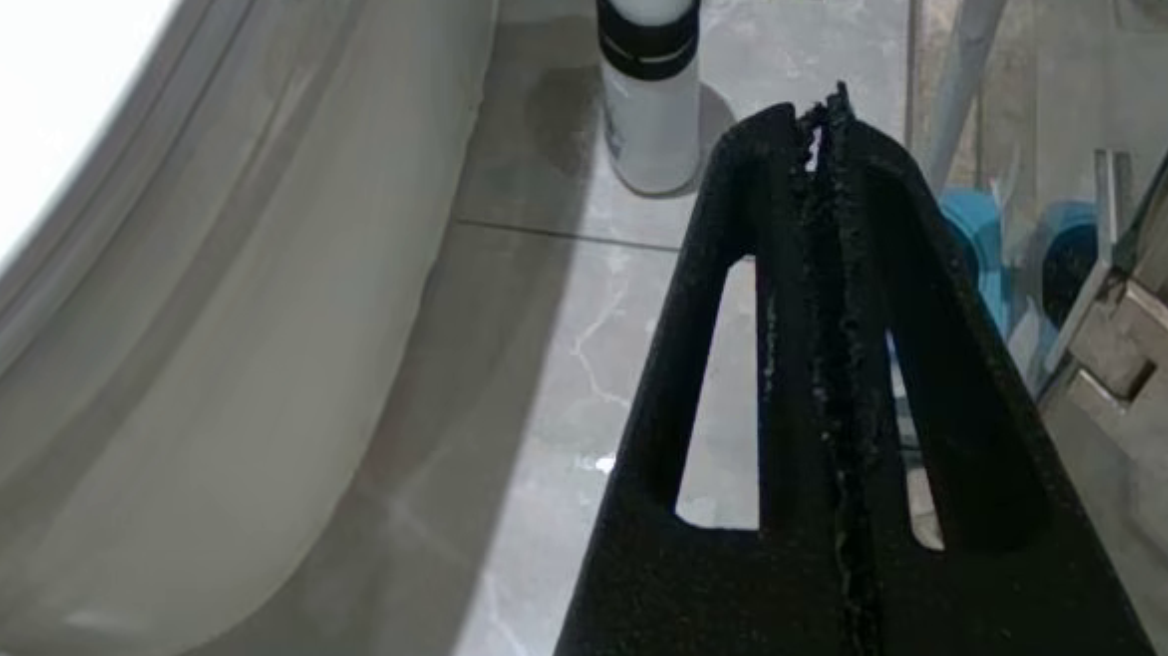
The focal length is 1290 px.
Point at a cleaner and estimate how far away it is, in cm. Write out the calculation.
Location: (650, 16)
Edge pixels: (596, 10), (699, 8)
Size in the image = √((699 - 596)² + (10 - 8)²) = 103 px
Actual size ≈ 6.1 cm
Depth = focal length × actual size / size in the image = 1290 × 6.1 / 103 = 76.4 cm
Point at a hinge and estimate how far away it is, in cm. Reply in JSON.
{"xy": [1155, 353], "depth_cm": 47.2}
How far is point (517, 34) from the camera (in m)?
0.976
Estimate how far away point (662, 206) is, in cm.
89.1
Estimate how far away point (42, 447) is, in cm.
41.1
